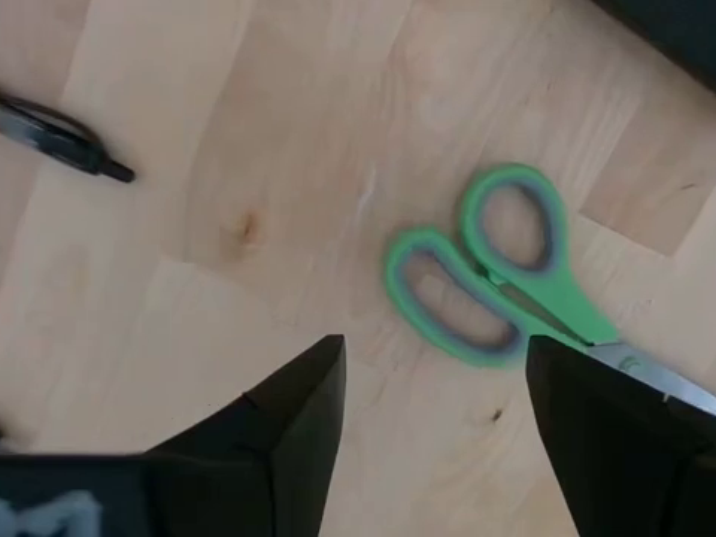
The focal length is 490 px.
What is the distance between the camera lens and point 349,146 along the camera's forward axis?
17.3 cm

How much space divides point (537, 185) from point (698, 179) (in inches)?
2.74

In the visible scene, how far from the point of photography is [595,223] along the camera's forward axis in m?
0.185

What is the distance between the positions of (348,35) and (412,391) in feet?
0.448

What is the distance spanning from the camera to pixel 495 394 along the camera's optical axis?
0.660 ft

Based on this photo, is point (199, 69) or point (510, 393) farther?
point (510, 393)

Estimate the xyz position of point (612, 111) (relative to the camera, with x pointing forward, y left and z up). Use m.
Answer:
(0.175, -0.095, 0.059)

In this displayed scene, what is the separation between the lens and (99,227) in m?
0.175

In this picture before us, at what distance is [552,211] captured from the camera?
0.178m

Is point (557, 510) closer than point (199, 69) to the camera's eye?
No

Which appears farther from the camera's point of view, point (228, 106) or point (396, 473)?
point (396, 473)

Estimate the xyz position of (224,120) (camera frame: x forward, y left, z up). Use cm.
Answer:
(16.9, 4.5, 5.1)

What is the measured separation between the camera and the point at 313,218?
0.586ft

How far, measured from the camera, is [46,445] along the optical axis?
0.193m

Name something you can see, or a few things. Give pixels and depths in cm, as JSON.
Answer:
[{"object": "green-handled scissors", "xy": [484, 284], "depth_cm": 18.1}]

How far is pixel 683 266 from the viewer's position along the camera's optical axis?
192 mm

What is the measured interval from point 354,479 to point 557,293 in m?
0.115

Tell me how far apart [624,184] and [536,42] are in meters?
0.064
